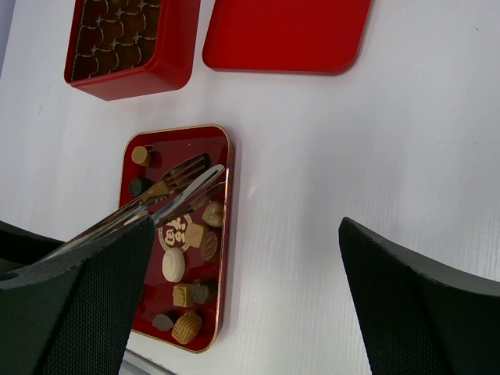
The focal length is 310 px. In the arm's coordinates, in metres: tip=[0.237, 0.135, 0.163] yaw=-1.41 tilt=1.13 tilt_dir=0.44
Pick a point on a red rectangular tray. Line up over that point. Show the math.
Red rectangular tray: pixel (167, 72)
Where the gripper would land: (331, 233)
Error right in the picture ~ -0.174 m
Error up in the picture ~ 0.187 m
Picture right, in the arm's axes = (cos(yaw), sin(yaw)) = (cos(-1.41), sin(-1.41)) = (0.160, -0.987)
Picture up, in the arm's axes = (-sin(yaw), cos(yaw)) = (0.987, 0.160)
Move = error right * picture right + error up * picture up = -0.174 * (0.160, -0.987) + 0.187 * (0.987, 0.160) = (0.157, 0.202) m
New position = tip + move = (0.237, 0.135) + (0.157, 0.202) = (0.394, 0.337) m
Distance to move = sqrt(0.157**2 + 0.202**2) = 0.256 m
Lined up before the move (within 0.02 m)? 0.256 >= 0.02, so no
